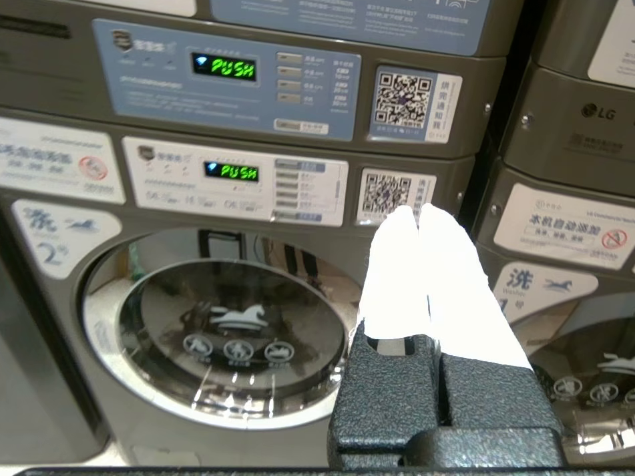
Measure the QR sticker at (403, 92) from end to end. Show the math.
Real size ≈ 6.1 cm
Edge pixels: (399, 126), (406, 74)
Size in pixels = sqrt((406 - 399)^2 + (126 - 74)^2) = 52 px
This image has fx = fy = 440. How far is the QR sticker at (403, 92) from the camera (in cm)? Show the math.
Distance = focal length * real size / size in pixels = 440 * 6.1 / 52 = 51.6 cm
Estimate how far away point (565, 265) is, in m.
0.652
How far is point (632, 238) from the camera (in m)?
0.615
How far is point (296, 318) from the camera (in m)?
0.777
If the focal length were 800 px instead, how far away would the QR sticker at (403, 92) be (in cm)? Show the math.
Distance = focal length * real size / size in pixels = 800 * 6.1 / 52 = 93.8 cm
